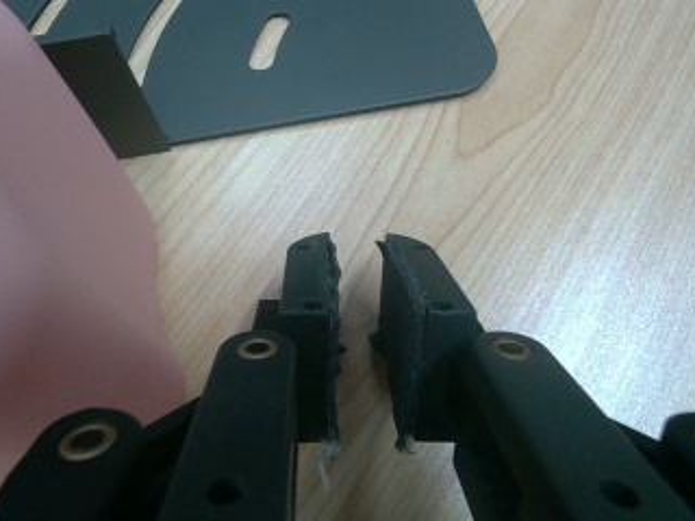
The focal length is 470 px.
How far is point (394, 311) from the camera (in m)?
0.09
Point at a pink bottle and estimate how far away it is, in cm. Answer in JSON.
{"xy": [7, 333], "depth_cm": 5.3}
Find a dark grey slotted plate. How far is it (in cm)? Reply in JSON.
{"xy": [372, 53], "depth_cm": 14.5}
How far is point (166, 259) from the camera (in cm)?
12.2
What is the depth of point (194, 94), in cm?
14.3
